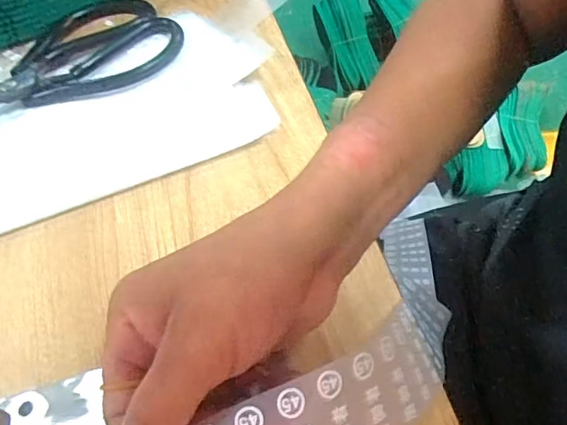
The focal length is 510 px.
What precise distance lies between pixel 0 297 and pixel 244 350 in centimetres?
17.2

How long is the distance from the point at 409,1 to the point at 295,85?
1.135 m

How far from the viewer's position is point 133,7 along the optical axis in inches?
15.68

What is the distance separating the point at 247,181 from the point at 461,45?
0.151m

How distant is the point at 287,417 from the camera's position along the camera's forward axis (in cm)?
19.2

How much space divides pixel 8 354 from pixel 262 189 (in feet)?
0.515

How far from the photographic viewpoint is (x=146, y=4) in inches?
15.57

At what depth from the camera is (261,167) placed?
32.0 cm

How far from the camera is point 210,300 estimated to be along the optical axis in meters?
0.188

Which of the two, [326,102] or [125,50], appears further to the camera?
[326,102]

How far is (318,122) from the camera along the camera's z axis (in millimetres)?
338

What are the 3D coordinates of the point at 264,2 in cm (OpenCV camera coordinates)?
(-1.5, -17.0, 40.2)

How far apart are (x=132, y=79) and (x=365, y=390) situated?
25.6cm

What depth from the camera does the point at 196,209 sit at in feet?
1.005

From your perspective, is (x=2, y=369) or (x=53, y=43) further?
(x=53, y=43)

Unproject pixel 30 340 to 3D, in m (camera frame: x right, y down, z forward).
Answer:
(-0.129, 0.065, 0.275)

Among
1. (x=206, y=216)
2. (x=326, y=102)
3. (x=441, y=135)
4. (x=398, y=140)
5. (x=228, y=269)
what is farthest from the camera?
(x=326, y=102)

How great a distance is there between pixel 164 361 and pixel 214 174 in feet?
0.507

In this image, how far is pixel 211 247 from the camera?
20.2 cm

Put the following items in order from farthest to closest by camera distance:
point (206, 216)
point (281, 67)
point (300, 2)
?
1. point (300, 2)
2. point (281, 67)
3. point (206, 216)

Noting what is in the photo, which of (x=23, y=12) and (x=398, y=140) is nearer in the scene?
(x=398, y=140)

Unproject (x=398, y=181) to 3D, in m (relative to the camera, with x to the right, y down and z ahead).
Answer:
(0.058, -0.016, 0.252)

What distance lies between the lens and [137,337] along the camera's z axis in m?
0.199
